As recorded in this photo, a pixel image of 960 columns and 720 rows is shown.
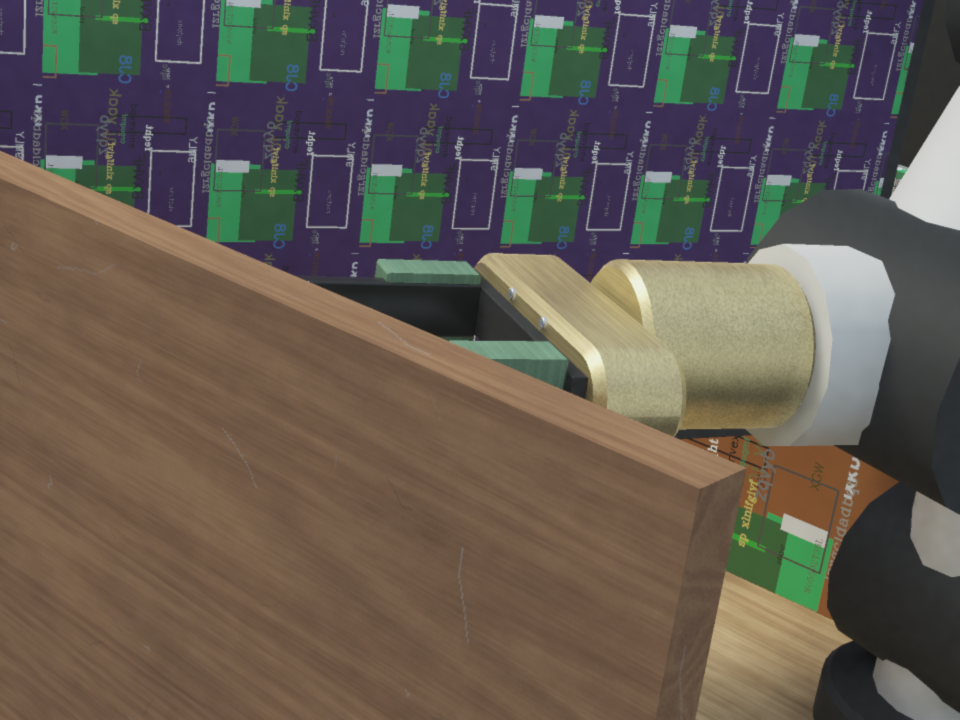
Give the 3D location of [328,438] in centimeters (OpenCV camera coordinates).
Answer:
(-4.2, 2.2, 41.4)

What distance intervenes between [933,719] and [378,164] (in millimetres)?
446

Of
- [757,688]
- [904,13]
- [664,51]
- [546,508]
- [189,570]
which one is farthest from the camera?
[757,688]

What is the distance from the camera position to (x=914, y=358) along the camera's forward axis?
0.573 metres

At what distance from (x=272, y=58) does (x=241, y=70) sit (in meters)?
0.016

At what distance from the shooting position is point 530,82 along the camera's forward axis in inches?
30.74

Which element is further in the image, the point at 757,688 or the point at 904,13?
the point at 757,688

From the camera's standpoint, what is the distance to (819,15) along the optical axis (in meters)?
0.835

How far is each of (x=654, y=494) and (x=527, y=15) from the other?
474 mm

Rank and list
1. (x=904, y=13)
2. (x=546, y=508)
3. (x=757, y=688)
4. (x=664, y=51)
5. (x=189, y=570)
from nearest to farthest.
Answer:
(x=546, y=508) → (x=189, y=570) → (x=664, y=51) → (x=904, y=13) → (x=757, y=688)

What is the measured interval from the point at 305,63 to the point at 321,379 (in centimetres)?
35.5

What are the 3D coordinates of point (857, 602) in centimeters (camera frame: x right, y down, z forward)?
(22.1, 14.2, 86.3)

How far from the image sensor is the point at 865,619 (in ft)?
2.826

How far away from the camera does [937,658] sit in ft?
2.683

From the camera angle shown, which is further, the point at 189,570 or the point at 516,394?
the point at 189,570

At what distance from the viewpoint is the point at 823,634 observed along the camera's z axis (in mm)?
1005

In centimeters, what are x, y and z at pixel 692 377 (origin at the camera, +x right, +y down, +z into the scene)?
(8.1, 0.7, 56.4)

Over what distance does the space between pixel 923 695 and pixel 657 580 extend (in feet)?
1.844

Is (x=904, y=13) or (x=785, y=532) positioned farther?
(x=785, y=532)

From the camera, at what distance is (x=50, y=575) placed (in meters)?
0.528

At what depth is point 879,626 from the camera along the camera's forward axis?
85.2 centimetres

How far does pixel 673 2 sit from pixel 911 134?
27.82 inches

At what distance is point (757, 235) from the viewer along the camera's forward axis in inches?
34.43
